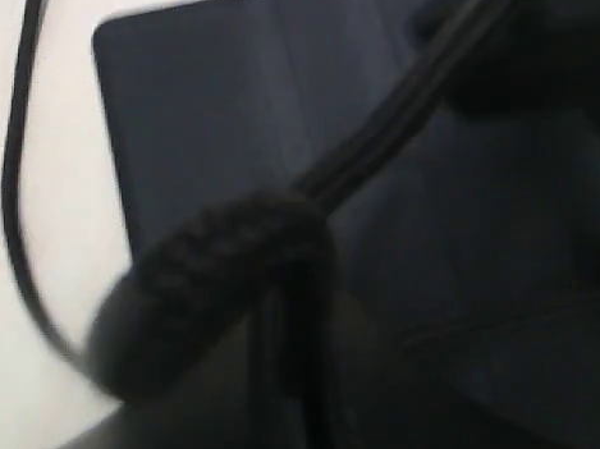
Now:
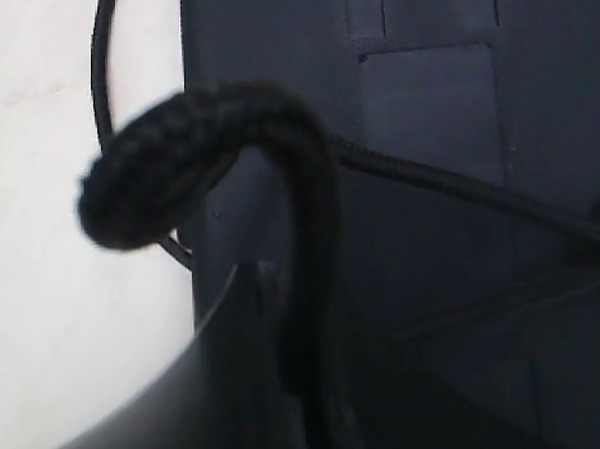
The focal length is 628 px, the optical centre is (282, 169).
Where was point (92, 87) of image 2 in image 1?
[6, 237]
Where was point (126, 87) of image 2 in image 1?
[37, 238]
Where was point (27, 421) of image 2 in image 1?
out of view
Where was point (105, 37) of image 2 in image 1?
[14, 189]
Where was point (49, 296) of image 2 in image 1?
out of view
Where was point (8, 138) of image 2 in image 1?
out of view
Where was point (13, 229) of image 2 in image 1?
out of view
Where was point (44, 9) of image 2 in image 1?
out of view
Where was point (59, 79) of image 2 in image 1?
out of view
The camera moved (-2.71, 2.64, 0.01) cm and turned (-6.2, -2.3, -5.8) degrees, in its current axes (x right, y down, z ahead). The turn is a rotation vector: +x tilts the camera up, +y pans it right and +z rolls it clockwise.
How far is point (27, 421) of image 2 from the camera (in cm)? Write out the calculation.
Same point in image 1: out of view, so can't triangulate
Depth ≈ 28.2 cm
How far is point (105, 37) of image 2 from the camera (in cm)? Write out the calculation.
Same point in image 1: (14, 189)
Lens distortion: small
With the camera's turn undone = (14, 189) rotated by (6.2, 2.3, 5.8) degrees = (45, 96)
Shift in x = 45 - 105 = -60 px
Pixels from centre = 45 - 282 = -237 px
Depth = (focal length · move right - pixels from centre · move ahead) / shift = (628 · (-2.71) - (-237) · 0.01) / (-60) = (-1701.88 - (-2.37)) / (-60) = -1699.51 / (-60) = 28.3 cm
